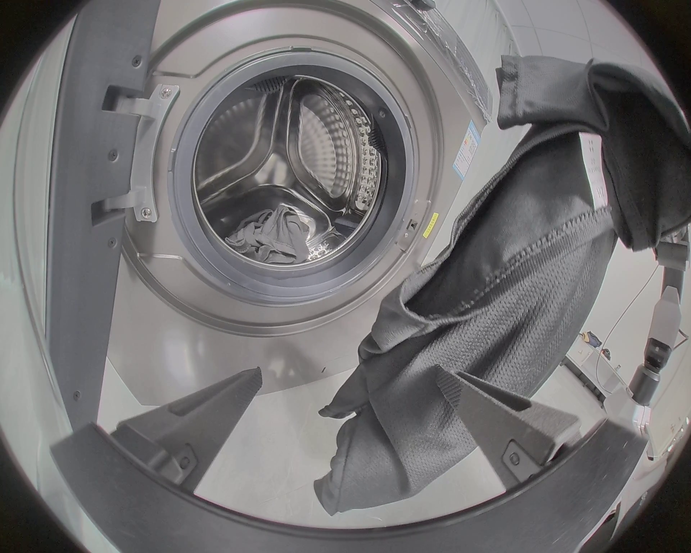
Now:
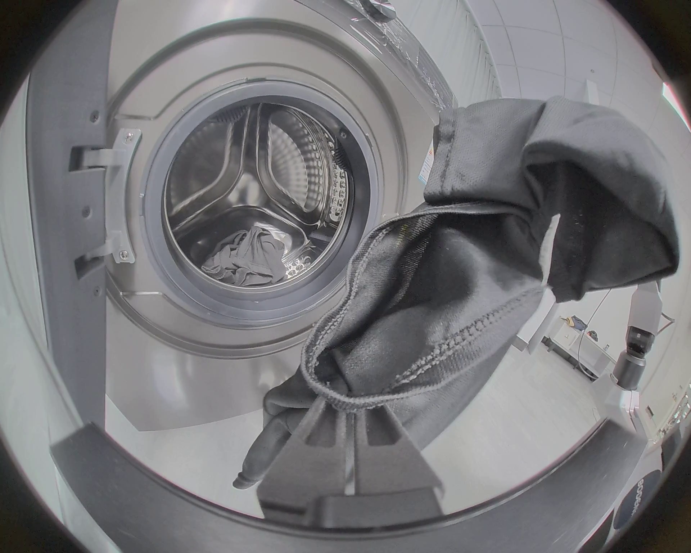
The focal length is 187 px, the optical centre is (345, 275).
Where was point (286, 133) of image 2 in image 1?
[317, 117]
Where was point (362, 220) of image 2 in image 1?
[394, 203]
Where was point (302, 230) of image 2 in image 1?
[327, 216]
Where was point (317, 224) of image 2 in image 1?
[343, 211]
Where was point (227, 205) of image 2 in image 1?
[253, 184]
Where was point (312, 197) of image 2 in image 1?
[338, 184]
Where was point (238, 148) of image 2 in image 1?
[268, 129]
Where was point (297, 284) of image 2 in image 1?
[321, 265]
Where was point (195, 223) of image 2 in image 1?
[219, 201]
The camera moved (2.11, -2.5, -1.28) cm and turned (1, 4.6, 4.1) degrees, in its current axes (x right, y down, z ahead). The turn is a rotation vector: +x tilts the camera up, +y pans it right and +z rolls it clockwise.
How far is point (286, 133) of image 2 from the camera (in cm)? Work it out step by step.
In image 1: (317, 117)
Lens distortion: too large to triangulate
Depth by eye ≈ 41.8 cm
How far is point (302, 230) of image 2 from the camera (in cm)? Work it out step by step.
In image 1: (327, 216)
Lens distortion: small
With the camera's turn undone = (327, 216) rotated by (-1, -4.6, -4.1) degrees = (308, 221)
Parallax in y = 221 − 230 = -9 px, too small to triangulate
Depth by eye ≈ 58.9 cm
